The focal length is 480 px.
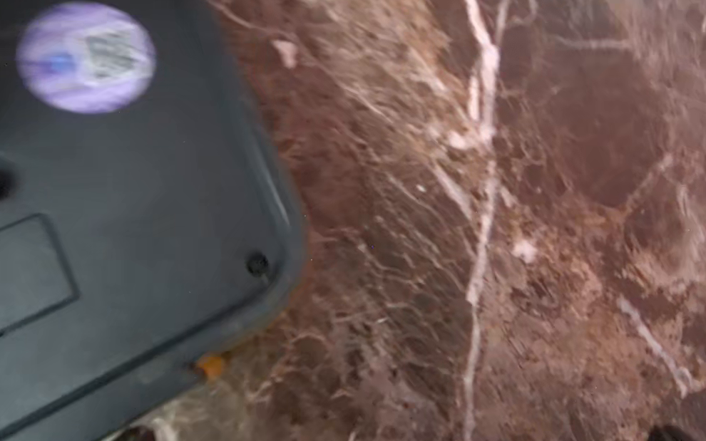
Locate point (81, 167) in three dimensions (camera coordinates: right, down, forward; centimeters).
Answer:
(-5.5, -1.1, 10.4)

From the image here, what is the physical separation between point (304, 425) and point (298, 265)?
55 millimetres

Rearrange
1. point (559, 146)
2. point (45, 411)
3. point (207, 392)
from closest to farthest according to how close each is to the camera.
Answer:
point (45, 411) → point (207, 392) → point (559, 146)

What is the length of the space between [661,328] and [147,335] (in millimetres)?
171

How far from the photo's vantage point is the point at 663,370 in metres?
0.170

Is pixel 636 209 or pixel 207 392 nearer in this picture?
pixel 207 392

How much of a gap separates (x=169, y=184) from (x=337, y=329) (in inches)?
2.57

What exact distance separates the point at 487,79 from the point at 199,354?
12.4 centimetres

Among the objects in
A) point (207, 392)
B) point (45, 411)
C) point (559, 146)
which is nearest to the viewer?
point (45, 411)

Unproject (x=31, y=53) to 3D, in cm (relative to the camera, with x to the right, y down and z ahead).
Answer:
(-6.6, -3.3, 10.3)

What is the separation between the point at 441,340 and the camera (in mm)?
154

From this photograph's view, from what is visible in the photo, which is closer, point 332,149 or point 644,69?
point 332,149

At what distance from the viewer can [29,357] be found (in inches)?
3.92

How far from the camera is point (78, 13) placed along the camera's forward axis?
0.346 feet

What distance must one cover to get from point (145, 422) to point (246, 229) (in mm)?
61

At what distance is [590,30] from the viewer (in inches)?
6.98

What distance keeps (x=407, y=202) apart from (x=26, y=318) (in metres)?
0.100

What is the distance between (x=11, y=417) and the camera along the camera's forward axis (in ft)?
0.323

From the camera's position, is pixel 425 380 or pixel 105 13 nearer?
pixel 105 13

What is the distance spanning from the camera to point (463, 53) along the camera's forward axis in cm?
16.5

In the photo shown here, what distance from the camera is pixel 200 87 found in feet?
0.361

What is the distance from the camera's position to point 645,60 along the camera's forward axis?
18.2cm

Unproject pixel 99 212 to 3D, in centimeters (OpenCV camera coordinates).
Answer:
(-5.1, -0.2, 10.4)
